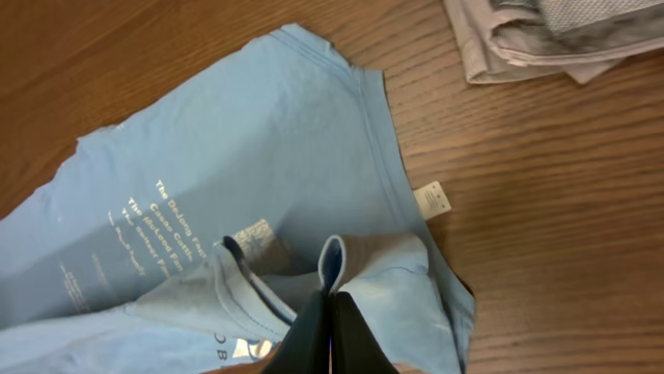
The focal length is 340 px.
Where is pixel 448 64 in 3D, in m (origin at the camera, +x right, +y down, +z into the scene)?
(0.094, -0.094, 0.262)

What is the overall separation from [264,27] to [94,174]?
10.68 inches

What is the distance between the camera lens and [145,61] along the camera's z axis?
1.176 ft

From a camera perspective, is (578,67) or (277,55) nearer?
(578,67)

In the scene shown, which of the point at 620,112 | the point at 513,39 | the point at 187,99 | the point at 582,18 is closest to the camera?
the point at 582,18

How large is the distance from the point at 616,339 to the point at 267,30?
0.377 m

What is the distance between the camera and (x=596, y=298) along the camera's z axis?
248mm

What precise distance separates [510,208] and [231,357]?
0.318 meters

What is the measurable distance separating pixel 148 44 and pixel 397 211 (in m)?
0.310

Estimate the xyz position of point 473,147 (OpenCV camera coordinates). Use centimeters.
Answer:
(11.3, -3.0, 26.3)

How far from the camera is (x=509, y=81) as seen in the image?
25.0cm

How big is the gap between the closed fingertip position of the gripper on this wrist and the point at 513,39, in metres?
0.196

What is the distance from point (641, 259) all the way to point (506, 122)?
133mm

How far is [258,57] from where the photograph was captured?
31.4 cm

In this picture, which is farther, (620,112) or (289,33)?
(289,33)

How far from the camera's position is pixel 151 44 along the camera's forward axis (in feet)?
1.158

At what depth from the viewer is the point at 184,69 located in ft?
1.128

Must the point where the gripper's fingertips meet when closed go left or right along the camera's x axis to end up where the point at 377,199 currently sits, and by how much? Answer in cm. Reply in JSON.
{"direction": "right", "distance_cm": 4.2}

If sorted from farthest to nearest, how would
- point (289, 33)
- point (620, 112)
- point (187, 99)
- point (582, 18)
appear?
point (187, 99) > point (289, 33) > point (620, 112) > point (582, 18)

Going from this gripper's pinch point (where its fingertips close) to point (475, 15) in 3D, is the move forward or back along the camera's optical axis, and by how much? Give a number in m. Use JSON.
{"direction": "forward", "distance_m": 0.112}

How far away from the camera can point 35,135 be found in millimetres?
428

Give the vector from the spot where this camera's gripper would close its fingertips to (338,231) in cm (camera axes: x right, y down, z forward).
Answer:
(0.9, 0.7, 21.3)

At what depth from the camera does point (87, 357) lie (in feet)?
1.433

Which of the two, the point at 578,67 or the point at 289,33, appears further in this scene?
the point at 289,33

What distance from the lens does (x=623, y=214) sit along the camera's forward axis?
237 mm

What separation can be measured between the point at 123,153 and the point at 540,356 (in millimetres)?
448

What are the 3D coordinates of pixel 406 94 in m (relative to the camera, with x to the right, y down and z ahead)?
(0.063, -0.075, 0.275)
